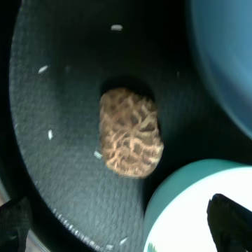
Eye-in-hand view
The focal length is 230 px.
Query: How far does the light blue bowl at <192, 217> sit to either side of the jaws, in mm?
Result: right by 60 mm
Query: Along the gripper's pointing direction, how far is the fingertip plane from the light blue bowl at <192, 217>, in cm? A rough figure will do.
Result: 6 cm
